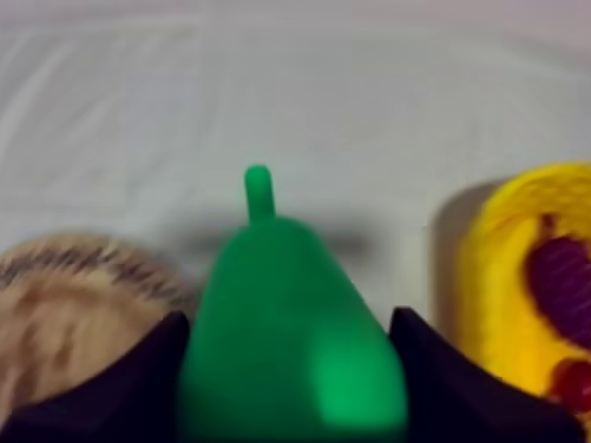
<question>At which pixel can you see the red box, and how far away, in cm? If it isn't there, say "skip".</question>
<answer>skip</answer>
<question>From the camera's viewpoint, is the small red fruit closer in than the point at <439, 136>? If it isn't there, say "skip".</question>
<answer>yes</answer>
